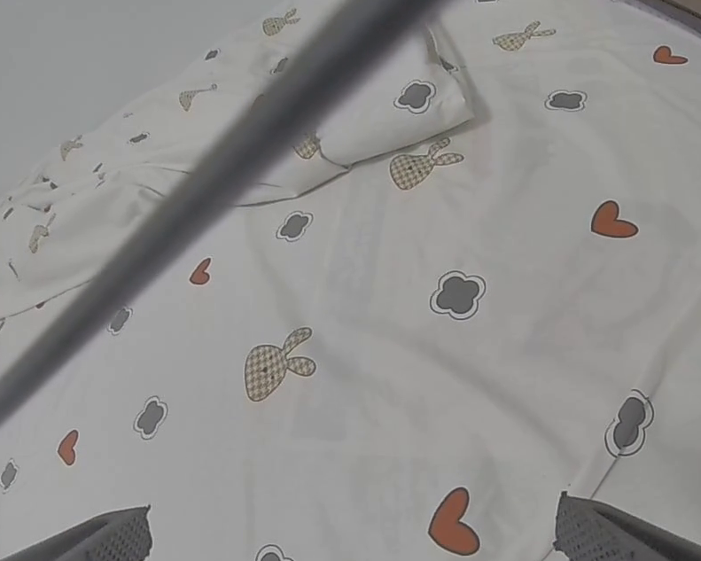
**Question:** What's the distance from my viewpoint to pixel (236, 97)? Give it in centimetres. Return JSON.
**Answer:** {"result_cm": 73.5}

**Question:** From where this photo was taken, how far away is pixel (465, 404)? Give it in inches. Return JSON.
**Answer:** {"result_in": 12.6}

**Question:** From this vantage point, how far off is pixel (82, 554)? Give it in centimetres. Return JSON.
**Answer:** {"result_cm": 6.7}

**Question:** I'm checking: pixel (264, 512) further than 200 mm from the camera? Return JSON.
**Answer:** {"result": true}

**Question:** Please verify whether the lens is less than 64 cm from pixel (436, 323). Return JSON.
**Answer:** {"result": true}

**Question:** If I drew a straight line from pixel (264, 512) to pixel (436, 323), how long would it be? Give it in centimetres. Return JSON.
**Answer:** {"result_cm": 20.6}

